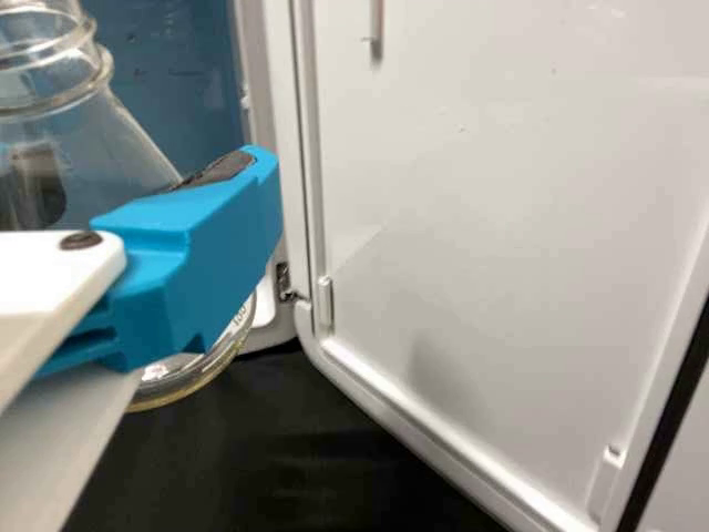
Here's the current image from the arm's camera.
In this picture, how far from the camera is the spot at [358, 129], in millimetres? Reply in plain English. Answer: Measured from the camera, the spot at [358, 129] is 243 mm away.
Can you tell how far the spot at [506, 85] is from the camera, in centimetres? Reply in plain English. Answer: From the lens, the spot at [506, 85] is about 17.4 cm away.
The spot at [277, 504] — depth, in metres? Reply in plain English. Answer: Relative to the camera, the spot at [277, 504] sits at a depth of 0.268 m.
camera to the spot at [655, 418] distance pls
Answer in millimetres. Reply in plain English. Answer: Seen from the camera, the spot at [655, 418] lies at a depth of 166 mm.
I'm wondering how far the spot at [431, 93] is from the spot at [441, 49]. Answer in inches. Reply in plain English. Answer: The segment joining the spot at [441, 49] and the spot at [431, 93] has a length of 0.7 in.
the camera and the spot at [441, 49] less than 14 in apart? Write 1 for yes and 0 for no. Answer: 1
